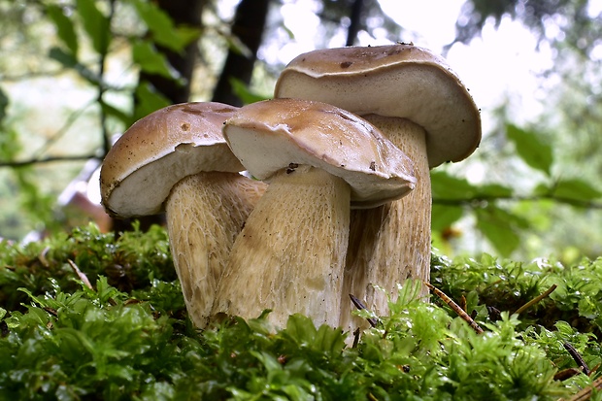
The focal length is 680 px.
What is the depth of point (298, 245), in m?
0.306
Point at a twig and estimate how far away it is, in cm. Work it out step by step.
Pixel: (455, 308)
Opposite edges: (424, 282), (483, 332)
Apparent size = sqrt((483 - 424)**2 + (332 - 282)**2) = 77 px
Actual size ~ 3.5 cm
Depth = focal length * actual size / apparent size = 680 * 3.5 / 77 = 30.9 cm
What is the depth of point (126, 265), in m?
0.396
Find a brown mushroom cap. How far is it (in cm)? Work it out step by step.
Pixel: (391, 92)
Opposite edges: (290, 61), (479, 121)
Apparent size = sqrt((479 - 290)**2 + (121 - 61)**2) = 198 px
Actual size ~ 9.7 cm
Depth = focal length * actual size / apparent size = 680 * 9.7 / 198 = 33.3 cm
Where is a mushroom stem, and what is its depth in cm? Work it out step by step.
Pixel: (389, 231)
Opposite edges: (366, 326), (417, 124)
Apparent size = sqrt((417 - 366)**2 + (326 - 124)**2) = 208 px
Actual size ~ 10.4 cm
Depth = focal length * actual size / apparent size = 680 * 10.4 / 208 = 34.0 cm
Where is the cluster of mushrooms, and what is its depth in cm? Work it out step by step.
Pixel: (301, 183)
Opposite edges: (115, 216), (479, 119)
Apparent size = sqrt((479 - 115)**2 + (216 - 119)**2) = 377 px
Actual size ~ 17.7 cm
Depth = focal length * actual size / apparent size = 680 * 17.7 / 377 = 31.9 cm
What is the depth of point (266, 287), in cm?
30.0
